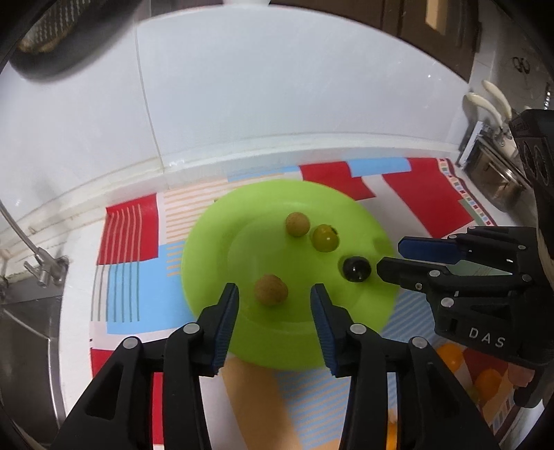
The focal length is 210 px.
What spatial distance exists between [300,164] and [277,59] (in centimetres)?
15.6

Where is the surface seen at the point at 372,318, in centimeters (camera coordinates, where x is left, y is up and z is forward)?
(-8.7, -7.4, 16.4)

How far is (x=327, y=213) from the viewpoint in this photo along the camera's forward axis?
0.248 metres

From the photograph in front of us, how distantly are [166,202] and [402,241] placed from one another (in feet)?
0.886

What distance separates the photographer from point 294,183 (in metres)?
0.266

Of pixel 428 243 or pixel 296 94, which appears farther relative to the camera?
pixel 296 94

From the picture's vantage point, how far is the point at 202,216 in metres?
0.224

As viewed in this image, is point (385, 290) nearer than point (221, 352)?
No

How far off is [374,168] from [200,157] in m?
0.280

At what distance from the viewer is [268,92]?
0.721ft

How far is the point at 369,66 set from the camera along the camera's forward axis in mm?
210

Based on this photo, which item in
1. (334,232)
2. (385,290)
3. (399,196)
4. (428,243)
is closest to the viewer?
(428,243)

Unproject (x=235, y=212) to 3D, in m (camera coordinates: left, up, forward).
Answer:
(0.045, 0.025, 0.238)

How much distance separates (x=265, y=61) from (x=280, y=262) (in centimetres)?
23.1

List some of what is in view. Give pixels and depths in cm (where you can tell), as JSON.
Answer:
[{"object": "brown fruit", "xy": [271, 289], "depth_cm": 16.7}, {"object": "mat", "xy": [131, 225], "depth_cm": 23.0}, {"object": "black fruit", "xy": [356, 269], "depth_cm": 18.3}, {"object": "green plate", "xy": [215, 242], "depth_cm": 21.3}, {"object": "tan fruit", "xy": [297, 224], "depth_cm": 22.0}, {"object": "metal rack", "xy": [495, 180]}]

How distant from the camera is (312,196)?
10.17 inches

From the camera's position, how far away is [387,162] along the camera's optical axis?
0.336 meters

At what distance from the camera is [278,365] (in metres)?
0.138
